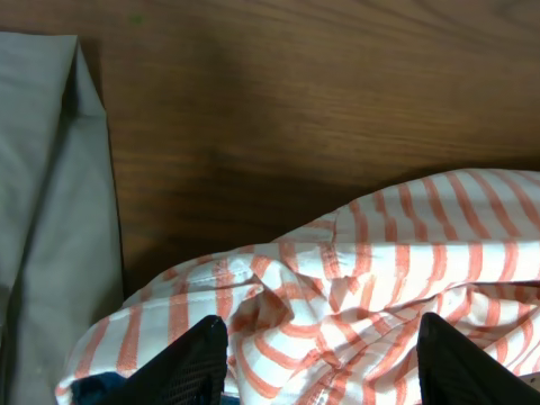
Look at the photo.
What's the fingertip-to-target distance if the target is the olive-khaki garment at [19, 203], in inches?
~7.6in
